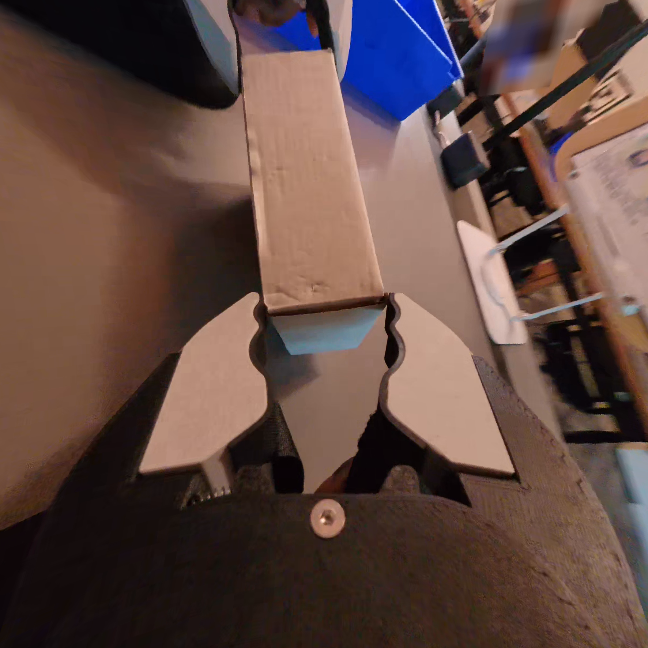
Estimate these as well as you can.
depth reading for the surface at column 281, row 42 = 336mm
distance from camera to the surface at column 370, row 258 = 129mm
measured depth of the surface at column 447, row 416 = 73mm
